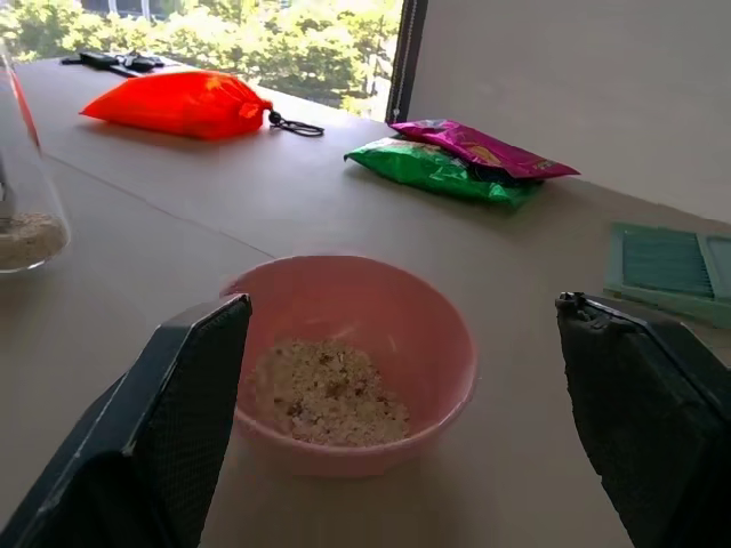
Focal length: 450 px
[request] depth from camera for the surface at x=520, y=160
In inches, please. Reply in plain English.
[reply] Measured from the camera, the surface at x=520, y=160 is 20.1 inches away.
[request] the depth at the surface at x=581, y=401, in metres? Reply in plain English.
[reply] Looking through the camera, the surface at x=581, y=401 is about 0.087 metres away.
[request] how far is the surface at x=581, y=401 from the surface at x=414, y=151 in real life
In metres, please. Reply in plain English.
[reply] The Euclidean distance from the surface at x=414, y=151 to the surface at x=581, y=401 measures 0.427 metres.
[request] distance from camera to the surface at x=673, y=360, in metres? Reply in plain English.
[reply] The surface at x=673, y=360 appears at a camera distance of 0.066 metres.
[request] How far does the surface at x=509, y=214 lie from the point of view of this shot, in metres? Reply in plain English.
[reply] The distance from the camera to the surface at x=509, y=214 is 0.475 metres.
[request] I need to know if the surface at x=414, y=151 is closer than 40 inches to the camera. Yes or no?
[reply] yes
